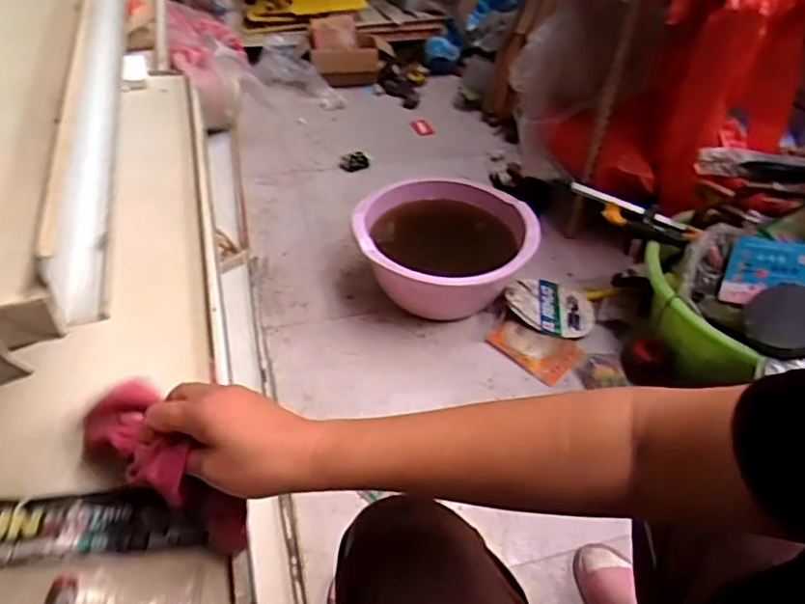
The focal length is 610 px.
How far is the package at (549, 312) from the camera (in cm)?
134.9
